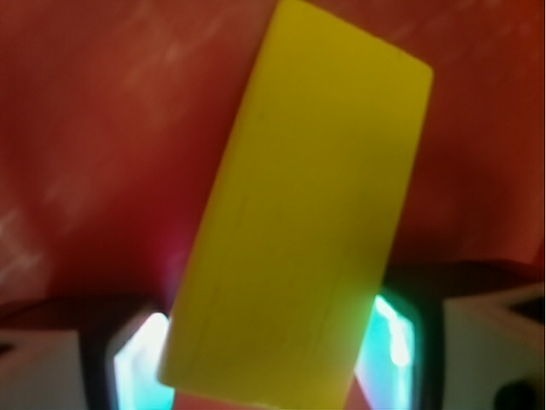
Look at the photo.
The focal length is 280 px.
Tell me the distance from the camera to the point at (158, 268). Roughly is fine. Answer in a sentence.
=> The point at (158, 268) appears at a camera distance of 7 cm.
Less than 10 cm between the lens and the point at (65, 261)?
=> yes
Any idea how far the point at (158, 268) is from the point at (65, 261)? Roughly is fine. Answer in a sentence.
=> The direct distance between the point at (158, 268) and the point at (65, 261) works out to 2 cm.
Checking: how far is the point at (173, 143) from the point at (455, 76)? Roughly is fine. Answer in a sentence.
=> The direct distance between the point at (173, 143) and the point at (455, 76) works out to 7 cm.
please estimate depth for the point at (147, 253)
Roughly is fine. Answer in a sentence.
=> The distance between the lens and the point at (147, 253) is 7 cm.
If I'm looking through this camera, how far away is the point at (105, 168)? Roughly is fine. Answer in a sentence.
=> In this image, the depth of the point at (105, 168) is roughly 6 cm.
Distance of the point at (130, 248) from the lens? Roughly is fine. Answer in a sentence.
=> The z-distance from the camera to the point at (130, 248) is 7 cm.
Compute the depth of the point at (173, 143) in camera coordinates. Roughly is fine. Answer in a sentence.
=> From the lens, the point at (173, 143) is about 6 cm away.
